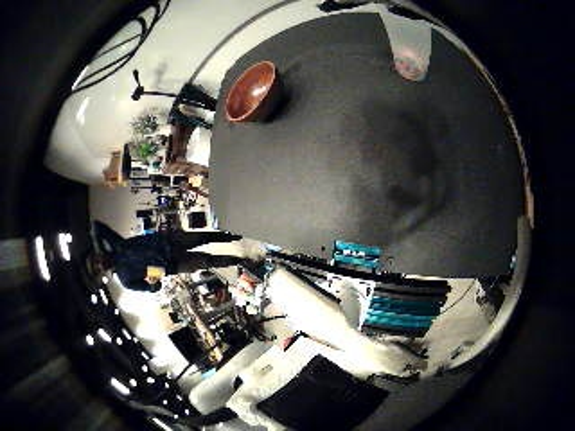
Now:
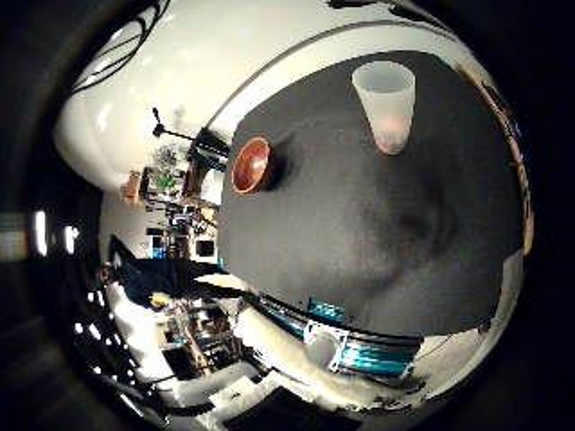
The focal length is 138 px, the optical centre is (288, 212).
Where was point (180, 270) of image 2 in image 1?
[172, 242]
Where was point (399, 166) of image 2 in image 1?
[423, 93]
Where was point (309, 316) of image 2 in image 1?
[328, 270]
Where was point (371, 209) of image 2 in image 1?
[402, 128]
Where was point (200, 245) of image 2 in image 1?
[192, 218]
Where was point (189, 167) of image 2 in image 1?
[172, 130]
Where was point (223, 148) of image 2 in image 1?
[209, 100]
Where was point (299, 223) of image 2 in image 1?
[315, 151]
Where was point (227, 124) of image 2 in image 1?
[213, 76]
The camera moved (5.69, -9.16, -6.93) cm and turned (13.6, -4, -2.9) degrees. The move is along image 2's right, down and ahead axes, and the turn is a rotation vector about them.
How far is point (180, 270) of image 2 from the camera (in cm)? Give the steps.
Match in image 1: (172, 242)
Lens distortion: too large to triangulate
Depth by eye ≈ 88.9 cm
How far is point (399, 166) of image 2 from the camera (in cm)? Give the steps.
Match in image 1: (423, 93)
Lens distortion: too large to triangulate
Depth by eye ≈ 23.1 cm
